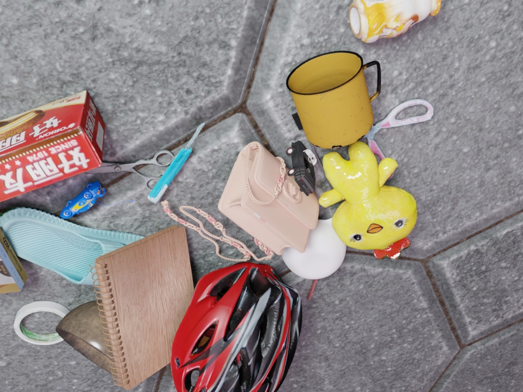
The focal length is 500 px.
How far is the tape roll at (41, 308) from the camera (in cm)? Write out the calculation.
Opposite edges: (16, 312), (68, 312)
Real span across the view: about 8.9 cm
Span in pixels = 68 - 16 = 52 px
Distance = focal length * real span / span in pixels = 500 * 8.9 / 52 = 85.6 cm
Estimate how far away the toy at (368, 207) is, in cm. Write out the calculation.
Opposite edges: (361, 141), (361, 249)
Real span across the view: about 17.1 cm
Span in pixels = 249 - 141 = 108 px
Distance = focal length * real span / span in pixels = 500 * 17.1 / 108 = 79.2 cm
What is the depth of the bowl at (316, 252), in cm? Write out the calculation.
Opposite edges: (283, 260), (332, 219)
Real span across the view: about 10.8 cm
Span in pixels = sqrt((332 - 283)^2 + (260 - 219)^2) = 64 px
Distance = focal length * real span / span in pixels = 500 * 10.8 / 64 = 84.4 cm
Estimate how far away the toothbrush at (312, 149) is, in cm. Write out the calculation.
Opposite edges: (296, 111), (322, 179)
Real span across the view: about 11.1 cm
Span in pixels = sqrt((322 - 296)^2 + (179 - 111)^2) = 73 px
Distance = focal length * real span / span in pixels = 500 * 11.1 / 73 = 76.0 cm
